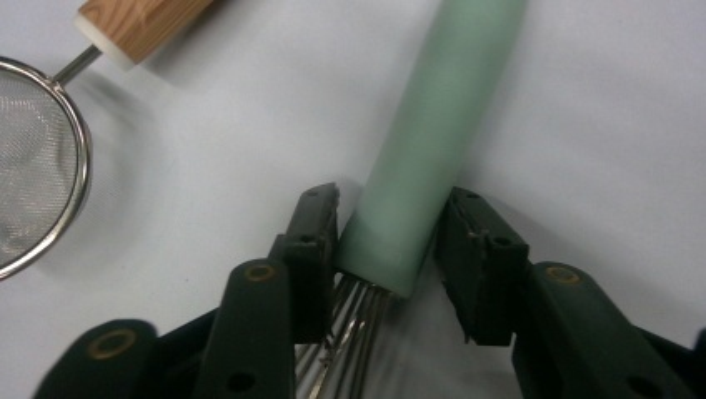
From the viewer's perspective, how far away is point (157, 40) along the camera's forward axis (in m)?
0.12

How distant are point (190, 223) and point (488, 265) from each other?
9.7cm

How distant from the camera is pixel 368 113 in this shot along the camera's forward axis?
0.12m

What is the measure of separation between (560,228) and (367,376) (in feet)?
0.23

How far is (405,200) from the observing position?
0.09 metres

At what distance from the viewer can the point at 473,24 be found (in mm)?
105

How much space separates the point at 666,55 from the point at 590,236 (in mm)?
63

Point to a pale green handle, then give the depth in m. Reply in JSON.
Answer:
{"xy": [433, 132], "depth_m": 0.097}

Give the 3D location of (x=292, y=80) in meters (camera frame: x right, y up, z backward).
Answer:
(-0.021, 0.041, -0.126)

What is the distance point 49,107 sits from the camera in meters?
0.14

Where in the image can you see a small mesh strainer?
[32, 192]

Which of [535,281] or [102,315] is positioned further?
[102,315]

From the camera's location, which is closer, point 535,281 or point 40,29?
point 535,281

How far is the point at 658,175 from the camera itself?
0.353ft

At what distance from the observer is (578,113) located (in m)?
0.11

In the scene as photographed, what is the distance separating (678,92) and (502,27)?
0.196ft

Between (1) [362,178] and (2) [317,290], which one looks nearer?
(2) [317,290]

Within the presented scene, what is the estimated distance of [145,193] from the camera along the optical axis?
126mm

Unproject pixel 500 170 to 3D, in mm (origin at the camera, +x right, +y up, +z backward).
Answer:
(46, 9, -113)
